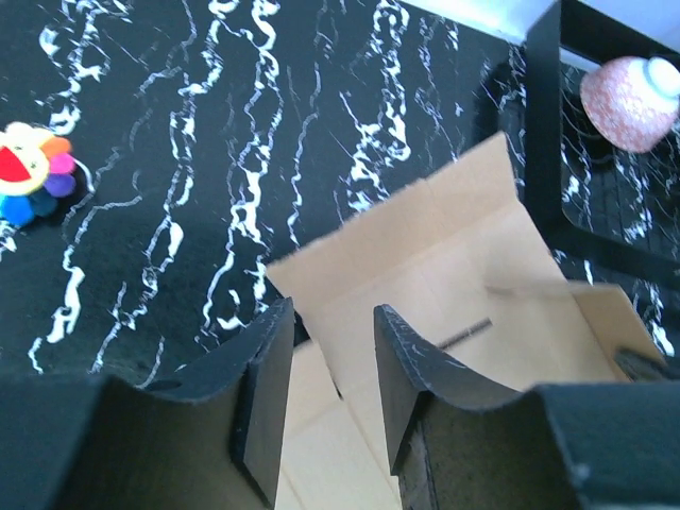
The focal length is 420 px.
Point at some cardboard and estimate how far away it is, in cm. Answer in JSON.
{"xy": [452, 252], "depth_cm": 29.1}
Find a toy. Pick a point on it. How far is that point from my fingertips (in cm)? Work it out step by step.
Where the fingertips would meet: at (336, 312), depth ≈ 14.9 cm
Toy: at (36, 159), depth ≈ 28.3 cm
Forward = object depth − fingertip depth = 28.3 − 14.9 = 13.4 cm
Right of the fingertips ≈ -20.9 cm
Down from the fingertips ≈ -8.8 cm
Straight-line distance = √(forward² + right² + down²) = √(13.4² + (-20.9)² + (-8.8)²) = 26.3 cm
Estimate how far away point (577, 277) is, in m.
0.428
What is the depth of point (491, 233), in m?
0.289
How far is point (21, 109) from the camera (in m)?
0.310
